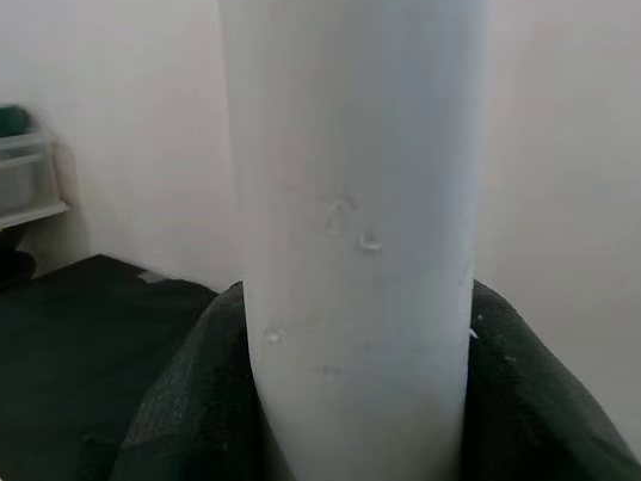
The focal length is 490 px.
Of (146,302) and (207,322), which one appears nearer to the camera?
(207,322)

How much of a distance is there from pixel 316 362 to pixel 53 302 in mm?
866

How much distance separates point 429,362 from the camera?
0.061 m

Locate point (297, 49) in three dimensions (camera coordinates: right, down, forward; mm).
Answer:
(-2, -21, 54)

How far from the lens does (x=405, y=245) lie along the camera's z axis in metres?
0.057

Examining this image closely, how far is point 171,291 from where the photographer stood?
814 millimetres

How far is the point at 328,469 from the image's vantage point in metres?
0.064

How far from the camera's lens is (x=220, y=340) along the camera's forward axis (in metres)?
0.068

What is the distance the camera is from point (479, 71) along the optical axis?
0.057 meters

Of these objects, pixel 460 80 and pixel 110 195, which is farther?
pixel 110 195

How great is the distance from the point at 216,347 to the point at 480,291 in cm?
4.1

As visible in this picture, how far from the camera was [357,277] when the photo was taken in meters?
0.057

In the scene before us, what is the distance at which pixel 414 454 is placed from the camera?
0.210 ft

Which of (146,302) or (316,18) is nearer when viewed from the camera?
(316,18)

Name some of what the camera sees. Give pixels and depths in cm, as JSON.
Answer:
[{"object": "leg", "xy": [352, 233], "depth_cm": 5.6}]

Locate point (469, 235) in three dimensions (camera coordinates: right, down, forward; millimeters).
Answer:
(19, -1, 62)

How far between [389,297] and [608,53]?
471 mm

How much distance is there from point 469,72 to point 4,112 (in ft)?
3.574
